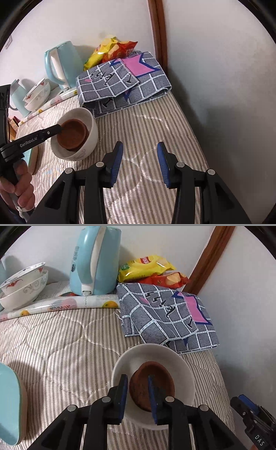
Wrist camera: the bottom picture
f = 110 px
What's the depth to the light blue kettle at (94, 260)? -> 205 mm.
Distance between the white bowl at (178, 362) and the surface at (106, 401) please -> 133 mm.
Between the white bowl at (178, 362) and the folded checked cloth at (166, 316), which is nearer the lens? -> The white bowl.
